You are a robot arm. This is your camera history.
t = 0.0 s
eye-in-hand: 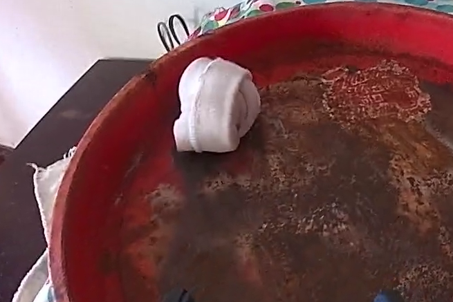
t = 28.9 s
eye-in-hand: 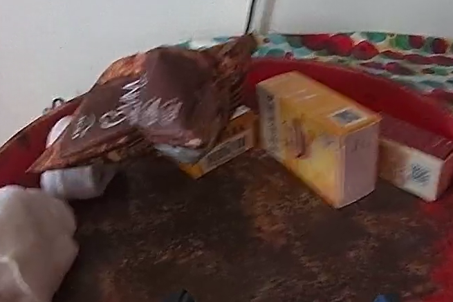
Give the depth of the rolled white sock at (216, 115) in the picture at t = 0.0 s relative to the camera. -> approx. 23.3 centimeters
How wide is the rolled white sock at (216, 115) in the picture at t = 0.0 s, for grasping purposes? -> approx. 4.9 centimeters
